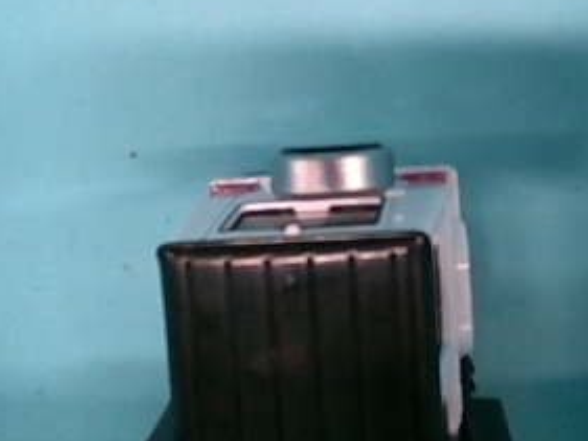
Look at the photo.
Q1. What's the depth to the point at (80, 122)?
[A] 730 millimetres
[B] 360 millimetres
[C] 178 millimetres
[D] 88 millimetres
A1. [C] 178 millimetres

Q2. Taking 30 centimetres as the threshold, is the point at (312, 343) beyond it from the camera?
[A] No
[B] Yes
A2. [A] No

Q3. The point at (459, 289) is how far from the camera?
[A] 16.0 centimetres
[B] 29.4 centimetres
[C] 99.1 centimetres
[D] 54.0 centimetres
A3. [A] 16.0 centimetres

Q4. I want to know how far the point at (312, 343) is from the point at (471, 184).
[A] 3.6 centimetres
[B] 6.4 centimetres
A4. [B] 6.4 centimetres

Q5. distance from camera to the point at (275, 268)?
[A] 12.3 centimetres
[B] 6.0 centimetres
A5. [A] 12.3 centimetres

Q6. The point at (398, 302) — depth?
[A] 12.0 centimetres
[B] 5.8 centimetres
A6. [A] 12.0 centimetres

